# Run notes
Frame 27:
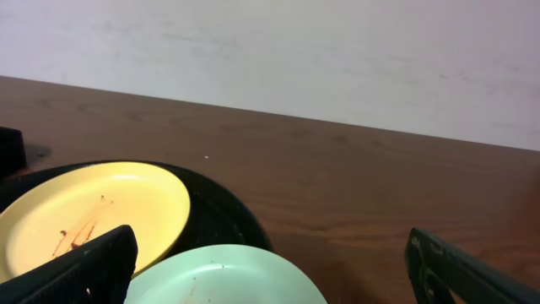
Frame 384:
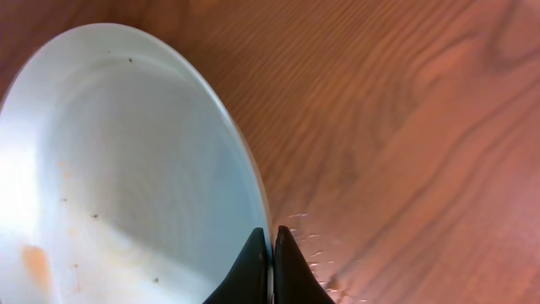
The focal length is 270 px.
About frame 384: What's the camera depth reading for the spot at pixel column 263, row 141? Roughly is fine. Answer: 204 millimetres.
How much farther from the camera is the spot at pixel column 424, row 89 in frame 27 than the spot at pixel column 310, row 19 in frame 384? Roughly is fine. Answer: 339 millimetres.
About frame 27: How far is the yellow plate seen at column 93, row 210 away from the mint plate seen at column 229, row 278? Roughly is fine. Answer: 183 millimetres.
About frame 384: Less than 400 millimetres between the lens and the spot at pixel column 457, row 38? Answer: Yes.
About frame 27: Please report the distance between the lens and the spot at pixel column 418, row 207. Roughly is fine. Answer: 390 millimetres.
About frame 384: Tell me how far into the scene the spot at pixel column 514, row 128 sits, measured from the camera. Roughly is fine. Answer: 246 millimetres.
